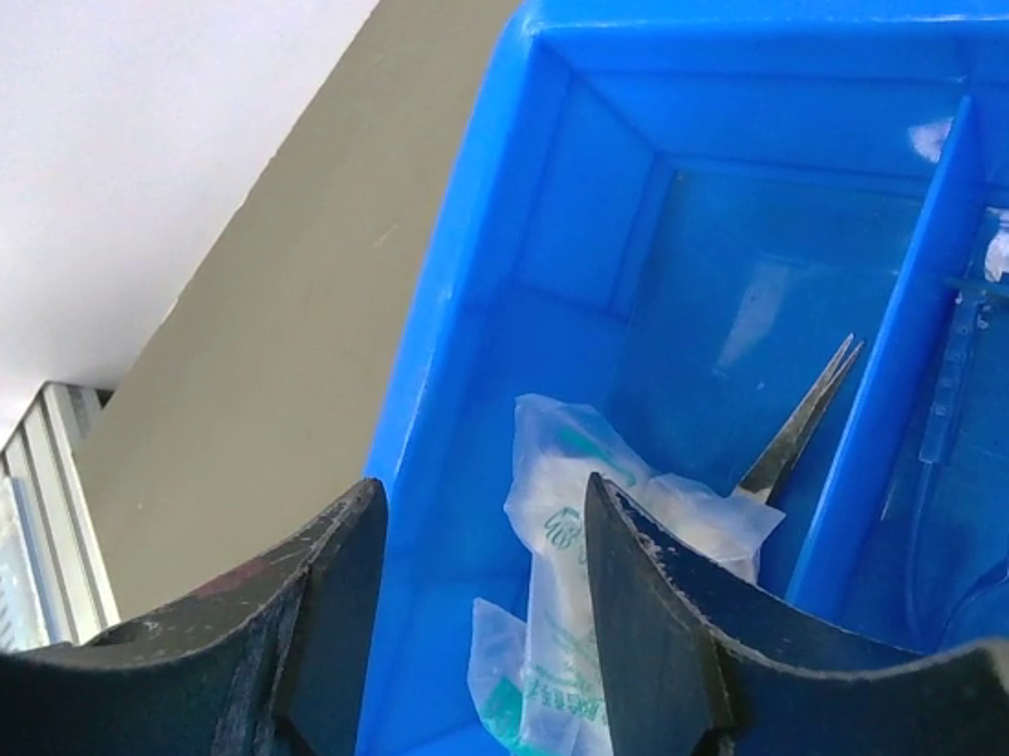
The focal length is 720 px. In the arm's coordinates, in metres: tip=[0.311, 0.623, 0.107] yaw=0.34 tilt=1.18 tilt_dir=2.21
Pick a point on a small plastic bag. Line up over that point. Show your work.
Small plastic bag: at (550, 722)
Going straight down, the gripper lands at: (559, 503)
Error right in the picture ~ -0.002 m
Error up in the picture ~ -0.050 m
Picture right, in the arm's axes = (cos(yaw), sin(yaw)) = (cos(0.34), sin(0.34)) = (0.943, 0.333)
Picture up, in the arm's axes = (-sin(yaw), cos(yaw)) = (-0.333, 0.943)
Move = error right * picture right + error up * picture up = -0.002 * (0.943, 0.333) + (-0.050) * (-0.333, 0.943) = (0.015, -0.048) m
Goal = tip + move = (0.311, 0.623) + (0.015, -0.048) = (0.326, 0.575) m
Distance to move = sqrt(0.015**2 + (-0.048)**2) = 0.050 m
Lined up before moving (within 0.02 m)? 0.050 >= 0.02, so no
